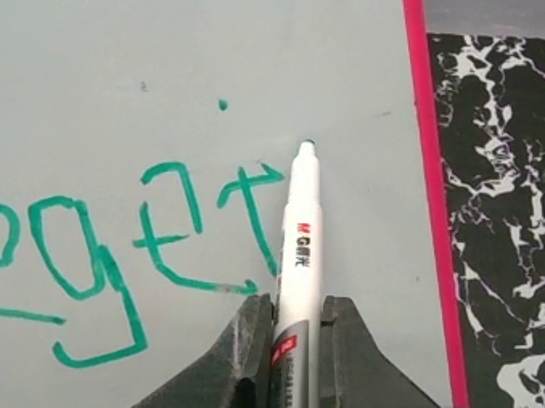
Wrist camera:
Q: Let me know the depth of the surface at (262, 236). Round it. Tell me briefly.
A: Depth: 20 cm.
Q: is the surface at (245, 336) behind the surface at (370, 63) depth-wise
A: No
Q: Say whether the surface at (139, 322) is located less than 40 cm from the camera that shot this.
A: Yes
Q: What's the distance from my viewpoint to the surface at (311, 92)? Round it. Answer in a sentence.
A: It's about 19 cm away.
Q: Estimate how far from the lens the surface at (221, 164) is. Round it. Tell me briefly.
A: 19 cm.
